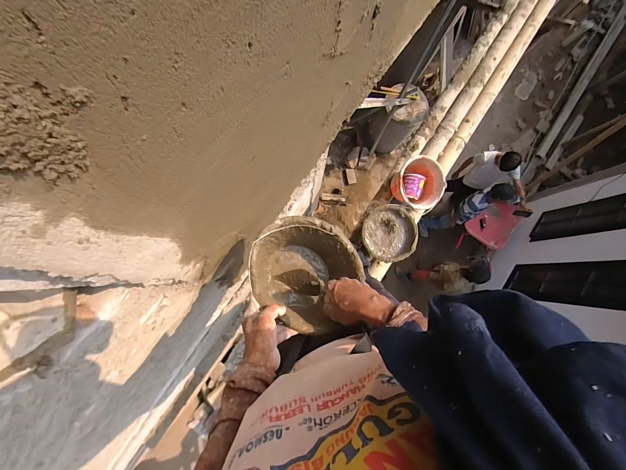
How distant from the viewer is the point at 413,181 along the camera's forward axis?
1.39m

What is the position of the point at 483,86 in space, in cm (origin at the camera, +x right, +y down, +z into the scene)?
(90.7, -79.1, 155.7)

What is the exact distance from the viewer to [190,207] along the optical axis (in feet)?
1.32

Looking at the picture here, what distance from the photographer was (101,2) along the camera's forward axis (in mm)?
159

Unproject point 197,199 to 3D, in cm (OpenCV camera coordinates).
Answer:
(-16.1, -4.9, 40.5)

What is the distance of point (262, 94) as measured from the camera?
1.264ft

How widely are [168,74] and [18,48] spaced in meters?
0.10

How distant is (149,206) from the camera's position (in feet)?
1.04

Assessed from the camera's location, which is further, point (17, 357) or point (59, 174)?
point (17, 357)

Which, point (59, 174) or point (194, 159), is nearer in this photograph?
point (59, 174)

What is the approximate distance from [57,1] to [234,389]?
475mm

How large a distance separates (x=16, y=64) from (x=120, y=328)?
460mm

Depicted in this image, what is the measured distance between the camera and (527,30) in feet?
5.25

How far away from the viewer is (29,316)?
330 mm

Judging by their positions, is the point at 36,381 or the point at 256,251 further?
the point at 256,251

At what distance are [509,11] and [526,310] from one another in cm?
200.3

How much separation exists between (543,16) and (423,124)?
931 mm

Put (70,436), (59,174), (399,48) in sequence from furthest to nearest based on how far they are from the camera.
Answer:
(399,48) > (70,436) > (59,174)

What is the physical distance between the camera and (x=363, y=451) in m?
0.22

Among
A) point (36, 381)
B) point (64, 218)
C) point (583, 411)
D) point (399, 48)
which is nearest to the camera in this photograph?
point (583, 411)

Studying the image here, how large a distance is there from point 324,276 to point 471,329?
575mm

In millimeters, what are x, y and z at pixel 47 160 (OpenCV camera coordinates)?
(-167, -47, 184)

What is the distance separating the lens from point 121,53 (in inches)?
7.34
